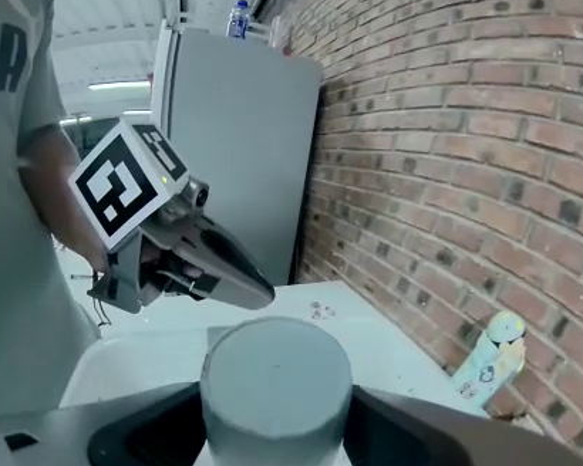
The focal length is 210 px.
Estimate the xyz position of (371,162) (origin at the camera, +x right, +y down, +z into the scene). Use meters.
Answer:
(0.238, -0.216, 0.637)

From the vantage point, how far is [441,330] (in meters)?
0.40

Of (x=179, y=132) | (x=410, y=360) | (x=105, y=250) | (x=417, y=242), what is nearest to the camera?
(x=105, y=250)

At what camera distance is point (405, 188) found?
20.86 inches

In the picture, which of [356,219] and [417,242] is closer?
[417,242]

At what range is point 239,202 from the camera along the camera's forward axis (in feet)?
2.53

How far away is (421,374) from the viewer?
0.36 m

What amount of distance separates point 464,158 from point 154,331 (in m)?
0.75

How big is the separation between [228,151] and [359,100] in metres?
0.46

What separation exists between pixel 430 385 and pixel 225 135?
0.87 meters

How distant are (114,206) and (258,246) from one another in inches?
29.09

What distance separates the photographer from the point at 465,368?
0.854 feet

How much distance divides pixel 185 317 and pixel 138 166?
0.42 meters

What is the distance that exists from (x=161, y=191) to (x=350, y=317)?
1.753 feet

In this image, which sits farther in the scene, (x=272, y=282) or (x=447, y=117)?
(x=272, y=282)

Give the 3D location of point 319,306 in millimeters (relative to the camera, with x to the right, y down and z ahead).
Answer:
(77, 196, 556)

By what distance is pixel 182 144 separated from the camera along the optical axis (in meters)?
0.63

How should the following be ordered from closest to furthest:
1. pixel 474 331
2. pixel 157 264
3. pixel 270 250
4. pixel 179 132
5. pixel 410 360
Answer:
pixel 157 264 < pixel 474 331 < pixel 410 360 < pixel 179 132 < pixel 270 250

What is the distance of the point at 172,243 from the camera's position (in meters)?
0.14

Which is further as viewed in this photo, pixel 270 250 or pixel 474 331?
pixel 270 250

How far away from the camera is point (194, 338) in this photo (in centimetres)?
38.1

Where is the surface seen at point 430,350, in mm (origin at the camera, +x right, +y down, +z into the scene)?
(340, 263, 417)

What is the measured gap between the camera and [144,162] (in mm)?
122
